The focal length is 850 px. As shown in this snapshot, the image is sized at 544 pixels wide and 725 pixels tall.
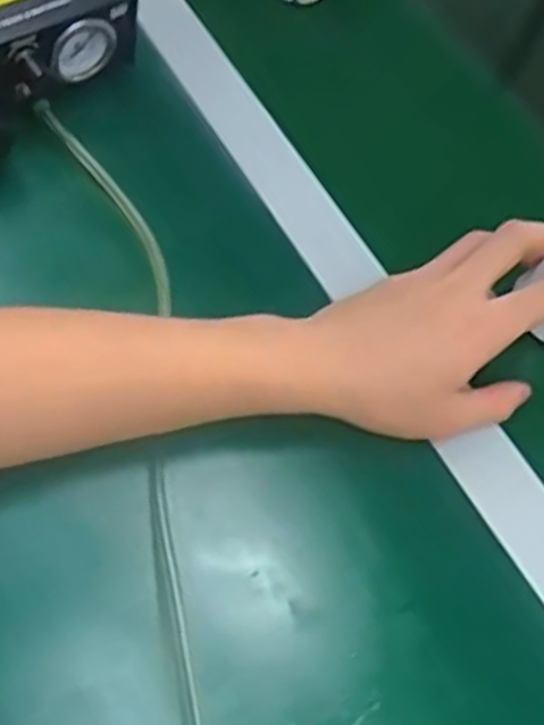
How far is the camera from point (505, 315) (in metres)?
0.434

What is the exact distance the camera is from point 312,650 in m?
0.402

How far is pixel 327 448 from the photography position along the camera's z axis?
0.435 m

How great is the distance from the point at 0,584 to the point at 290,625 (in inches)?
5.34

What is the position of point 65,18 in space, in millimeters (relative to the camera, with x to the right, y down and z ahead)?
(-122, -203, 484)

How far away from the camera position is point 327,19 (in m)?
1.044

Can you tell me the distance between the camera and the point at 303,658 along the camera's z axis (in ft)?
1.309

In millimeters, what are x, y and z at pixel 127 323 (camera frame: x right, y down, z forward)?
(-69, -19, 399)

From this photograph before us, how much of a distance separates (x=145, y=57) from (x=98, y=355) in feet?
0.796

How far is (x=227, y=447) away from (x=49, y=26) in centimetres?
26.8

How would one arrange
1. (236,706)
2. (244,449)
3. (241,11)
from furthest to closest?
(241,11) > (244,449) > (236,706)

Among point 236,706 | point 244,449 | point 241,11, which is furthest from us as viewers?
point 241,11

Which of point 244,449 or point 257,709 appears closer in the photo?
point 257,709

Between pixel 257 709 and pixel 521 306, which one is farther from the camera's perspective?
pixel 521 306

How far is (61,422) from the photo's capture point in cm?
38.8

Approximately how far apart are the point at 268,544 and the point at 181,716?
8.6 centimetres

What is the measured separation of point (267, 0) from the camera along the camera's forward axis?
39.33 inches

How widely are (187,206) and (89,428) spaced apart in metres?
0.264

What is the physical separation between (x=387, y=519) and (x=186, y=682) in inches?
4.84

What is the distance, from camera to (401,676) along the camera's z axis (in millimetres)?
401

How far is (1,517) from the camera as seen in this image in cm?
39.4

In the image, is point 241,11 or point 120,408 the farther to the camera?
point 241,11

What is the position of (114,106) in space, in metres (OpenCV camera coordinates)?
(-0.103, -0.168, 0.543)
